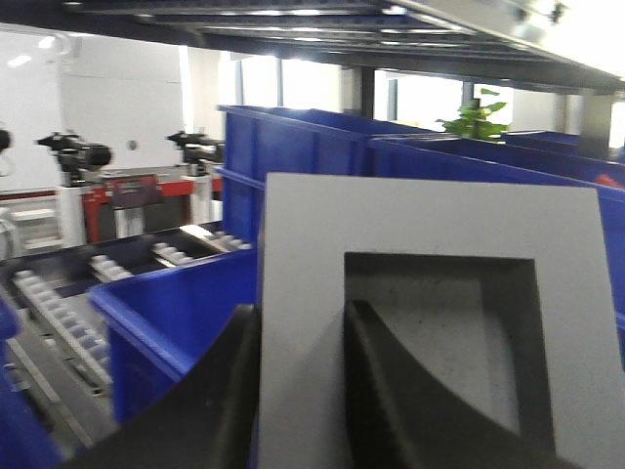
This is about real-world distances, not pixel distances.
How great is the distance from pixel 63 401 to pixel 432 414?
63.5cm

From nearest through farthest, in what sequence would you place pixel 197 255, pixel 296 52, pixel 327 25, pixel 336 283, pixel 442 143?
pixel 336 283, pixel 327 25, pixel 442 143, pixel 197 255, pixel 296 52

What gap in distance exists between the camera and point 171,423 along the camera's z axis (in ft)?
0.22

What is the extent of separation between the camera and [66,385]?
2.016 ft

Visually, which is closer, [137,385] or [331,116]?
[137,385]

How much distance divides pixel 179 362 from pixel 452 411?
15.58 inches

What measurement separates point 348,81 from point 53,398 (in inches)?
38.76

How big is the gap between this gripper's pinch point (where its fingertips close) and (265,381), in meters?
0.01

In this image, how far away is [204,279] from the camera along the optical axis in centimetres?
64.0

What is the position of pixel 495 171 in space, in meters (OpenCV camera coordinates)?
(0.277, -0.059, 0.693)

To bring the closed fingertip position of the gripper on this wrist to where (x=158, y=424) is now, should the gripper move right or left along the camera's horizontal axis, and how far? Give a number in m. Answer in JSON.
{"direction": "left", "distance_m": 0.020}

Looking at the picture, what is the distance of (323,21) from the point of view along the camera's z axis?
682 millimetres

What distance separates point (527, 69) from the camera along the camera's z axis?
0.94m

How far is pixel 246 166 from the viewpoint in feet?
3.78

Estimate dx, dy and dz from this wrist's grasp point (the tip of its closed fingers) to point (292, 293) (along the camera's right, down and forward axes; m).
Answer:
(-0.003, -0.010, 0.000)

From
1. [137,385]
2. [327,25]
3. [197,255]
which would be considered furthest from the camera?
[197,255]

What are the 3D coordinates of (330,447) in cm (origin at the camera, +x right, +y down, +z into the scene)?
(0.7, 5.4, 11.2)

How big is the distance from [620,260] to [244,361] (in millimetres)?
678

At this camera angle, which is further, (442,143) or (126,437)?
(442,143)

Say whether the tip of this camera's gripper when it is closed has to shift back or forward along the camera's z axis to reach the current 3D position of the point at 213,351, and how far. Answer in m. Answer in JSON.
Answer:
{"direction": "back", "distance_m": 0.029}

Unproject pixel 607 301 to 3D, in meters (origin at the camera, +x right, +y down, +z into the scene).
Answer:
(0.081, 0.023, 0.128)

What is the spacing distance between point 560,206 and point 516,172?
0.59m

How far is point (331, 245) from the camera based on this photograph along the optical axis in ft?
0.41

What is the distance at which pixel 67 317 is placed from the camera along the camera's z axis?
2.693 feet

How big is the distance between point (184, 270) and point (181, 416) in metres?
0.56

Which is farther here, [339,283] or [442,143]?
[442,143]

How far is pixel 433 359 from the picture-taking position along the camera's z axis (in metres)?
0.13
